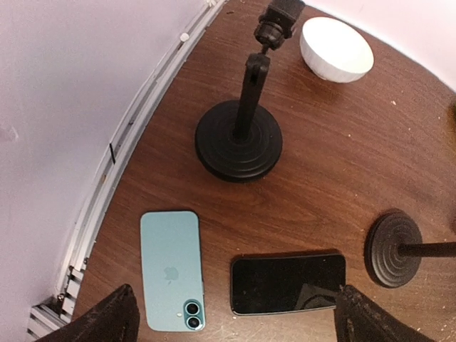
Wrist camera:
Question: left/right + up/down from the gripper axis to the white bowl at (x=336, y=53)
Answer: In the gripper's frame, pointing the fingers straight at the white bowl at (x=336, y=53) calls for a shift of 6.2 inches to the right and 5.3 inches up.

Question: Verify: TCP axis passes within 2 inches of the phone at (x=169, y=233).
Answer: no

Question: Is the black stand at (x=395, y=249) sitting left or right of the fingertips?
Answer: It's right for the black stand at (x=395, y=249).

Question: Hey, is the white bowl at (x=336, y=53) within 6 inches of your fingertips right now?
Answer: no

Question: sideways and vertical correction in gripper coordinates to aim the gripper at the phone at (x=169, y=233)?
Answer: The alignment correction needed for the phone at (x=169, y=233) in the gripper frame is 3.1 inches to the left and 3.3 inches down.

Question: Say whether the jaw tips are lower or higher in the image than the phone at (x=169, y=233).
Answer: In the image, the jaw tips appear lower than the phone at (x=169, y=233).

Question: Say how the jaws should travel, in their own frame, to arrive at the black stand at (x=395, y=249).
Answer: The gripper should go 8.6 inches to the right, 4.5 inches down and 5.8 inches forward.

